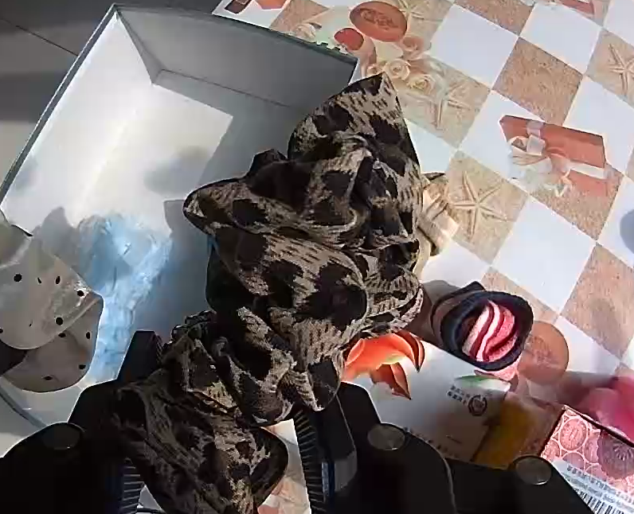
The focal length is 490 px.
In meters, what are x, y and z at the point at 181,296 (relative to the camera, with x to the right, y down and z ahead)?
(-0.099, 0.030, 0.354)

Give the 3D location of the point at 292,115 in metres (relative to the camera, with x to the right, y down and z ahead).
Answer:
(-0.017, -0.111, 0.376)

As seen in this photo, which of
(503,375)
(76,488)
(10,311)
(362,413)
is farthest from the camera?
(503,375)

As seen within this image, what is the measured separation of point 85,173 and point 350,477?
1.204 ft

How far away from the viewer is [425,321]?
338 millimetres

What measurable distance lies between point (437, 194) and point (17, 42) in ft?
4.609

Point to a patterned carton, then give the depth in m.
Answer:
(610,461), 0.171 m

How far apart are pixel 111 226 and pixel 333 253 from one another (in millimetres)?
290

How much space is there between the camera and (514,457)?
0.655 feet

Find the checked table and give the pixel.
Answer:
(577,56)

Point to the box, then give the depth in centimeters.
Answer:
(139, 48), 36.3 centimeters

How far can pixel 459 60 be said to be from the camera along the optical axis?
0.370m

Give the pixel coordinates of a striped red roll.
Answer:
(487,324)

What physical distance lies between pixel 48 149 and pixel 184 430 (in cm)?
31.0

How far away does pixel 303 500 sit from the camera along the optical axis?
31.7 cm

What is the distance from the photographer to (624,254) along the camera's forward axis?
0.323m

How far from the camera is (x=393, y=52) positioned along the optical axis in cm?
38.0

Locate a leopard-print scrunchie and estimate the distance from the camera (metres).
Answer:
(299,263), 0.080 metres

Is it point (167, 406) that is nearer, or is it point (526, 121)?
point (167, 406)

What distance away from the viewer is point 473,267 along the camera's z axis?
1.113 feet

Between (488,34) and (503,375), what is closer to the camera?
(503,375)

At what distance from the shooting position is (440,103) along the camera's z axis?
1.198 ft
